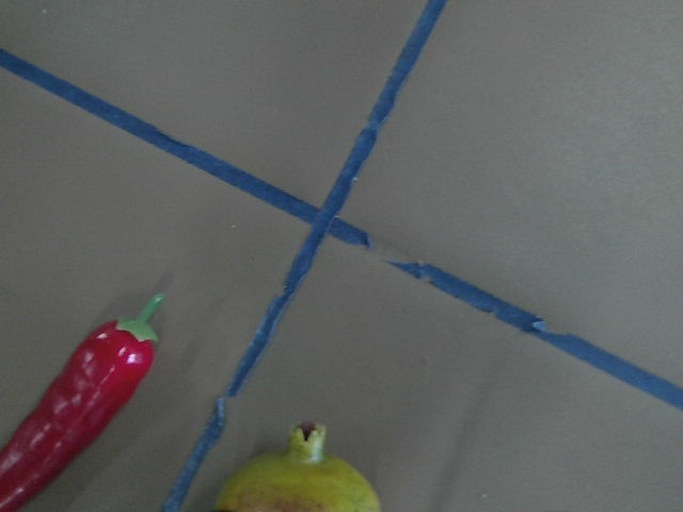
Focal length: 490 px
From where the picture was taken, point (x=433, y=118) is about 27.5 cm away.
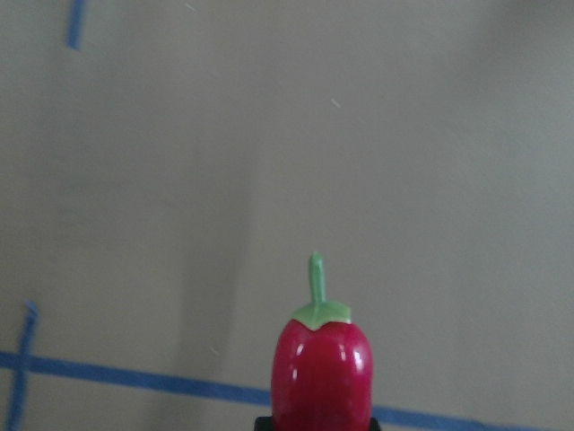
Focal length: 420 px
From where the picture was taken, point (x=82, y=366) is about 26.2 cm away.
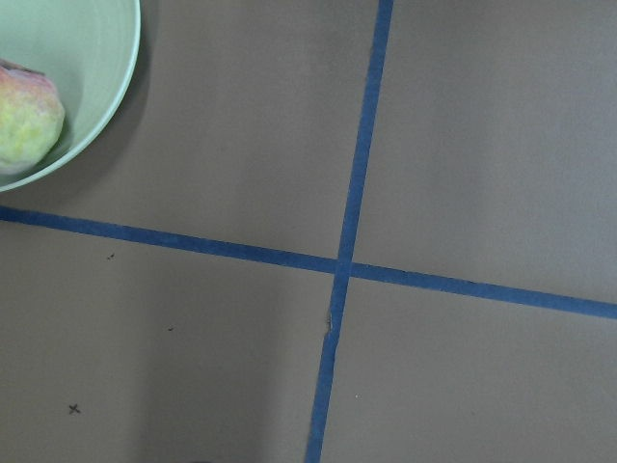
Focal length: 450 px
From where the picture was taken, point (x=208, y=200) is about 31.1 cm away.
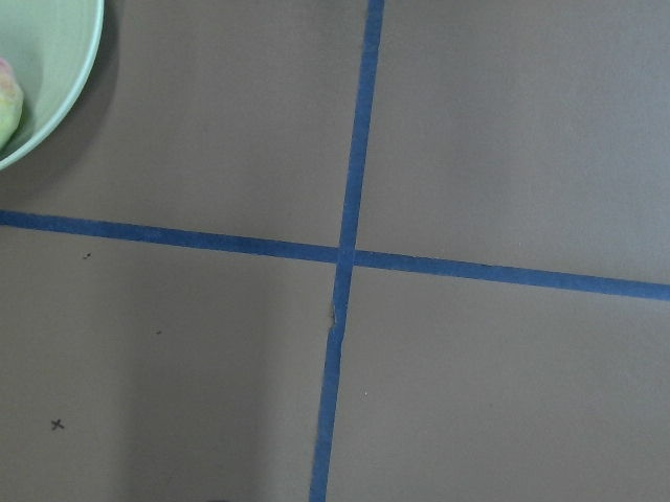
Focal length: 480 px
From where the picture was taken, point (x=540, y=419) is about 30.7 cm away.
